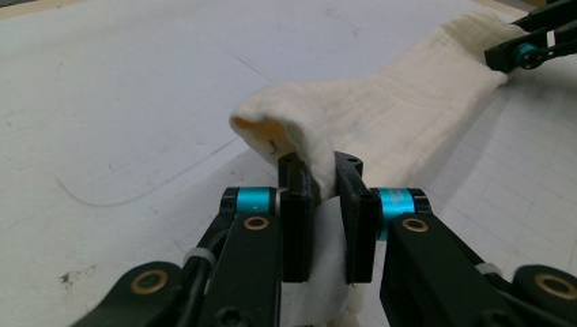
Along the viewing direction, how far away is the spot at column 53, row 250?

12.6 cm.

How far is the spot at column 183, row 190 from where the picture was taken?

15.2 cm.

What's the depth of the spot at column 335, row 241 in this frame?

8.7 cm.

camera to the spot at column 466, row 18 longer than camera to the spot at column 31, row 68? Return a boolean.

True

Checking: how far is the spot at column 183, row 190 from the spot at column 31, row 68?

15.6 cm.

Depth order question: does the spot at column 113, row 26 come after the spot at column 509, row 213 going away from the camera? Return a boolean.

True

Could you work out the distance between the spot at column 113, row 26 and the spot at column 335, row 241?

26.9 cm.

